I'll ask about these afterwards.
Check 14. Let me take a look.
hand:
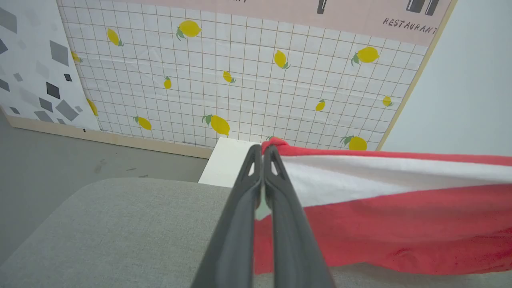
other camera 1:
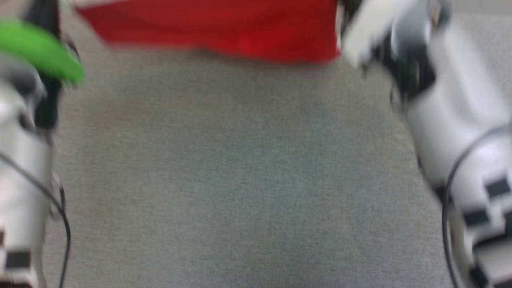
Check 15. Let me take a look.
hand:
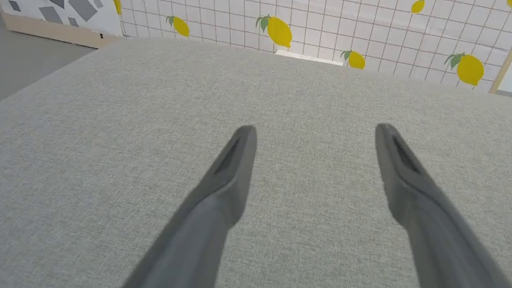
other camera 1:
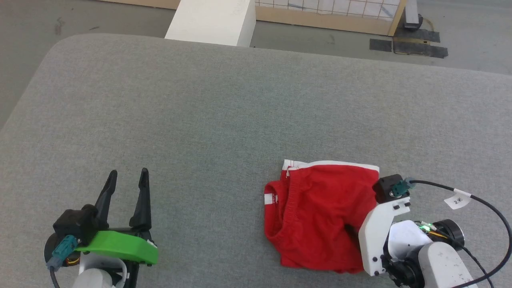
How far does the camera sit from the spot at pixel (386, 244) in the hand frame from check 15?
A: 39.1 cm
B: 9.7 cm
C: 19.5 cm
C

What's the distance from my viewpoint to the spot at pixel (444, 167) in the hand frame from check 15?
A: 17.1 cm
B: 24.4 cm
B

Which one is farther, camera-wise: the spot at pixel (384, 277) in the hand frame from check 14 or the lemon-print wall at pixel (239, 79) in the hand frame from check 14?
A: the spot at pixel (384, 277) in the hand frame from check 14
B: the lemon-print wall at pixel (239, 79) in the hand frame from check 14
B

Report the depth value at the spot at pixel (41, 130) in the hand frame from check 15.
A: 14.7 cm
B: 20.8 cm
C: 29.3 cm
C

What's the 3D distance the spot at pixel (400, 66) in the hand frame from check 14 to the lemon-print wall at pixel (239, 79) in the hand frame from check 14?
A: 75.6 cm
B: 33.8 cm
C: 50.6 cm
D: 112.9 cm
C

